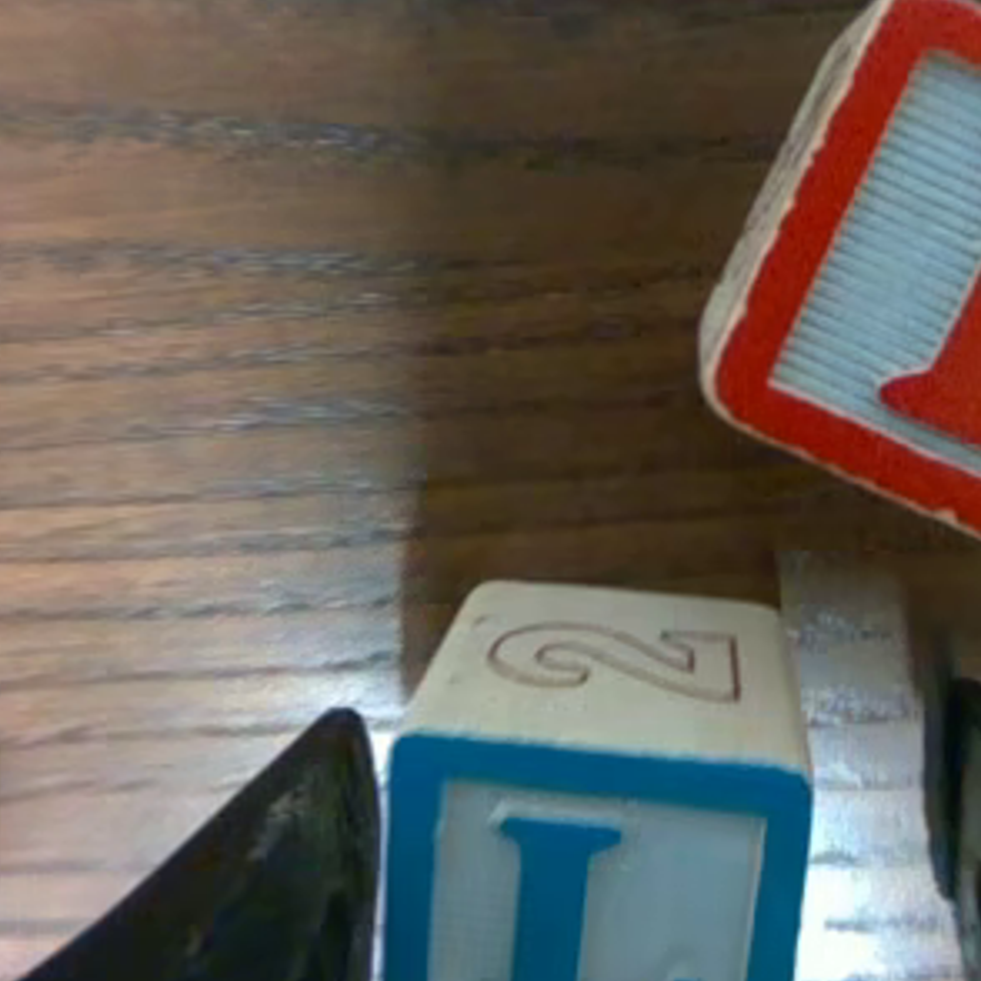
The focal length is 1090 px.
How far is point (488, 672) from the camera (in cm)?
8.5
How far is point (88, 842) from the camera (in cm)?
11.3
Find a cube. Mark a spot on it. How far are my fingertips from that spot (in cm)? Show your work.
Where the fingertips would meet: at (627, 796), depth ≈ 9.5 cm
Cube: at (598, 765), depth ≈ 7.4 cm
Ahead = object depth − fingertip depth = 7.4 − 9.5 = -2.1 cm
Right of the fingertips ≈ -0.2 cm
Down from the fingertips ≈ -1.0 cm
Straight-line distance = √(ahead² + right² + down²) = √((-2.1)² + (-0.2)² + (-1.0)²) = 2.3 cm
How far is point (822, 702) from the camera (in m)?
0.10
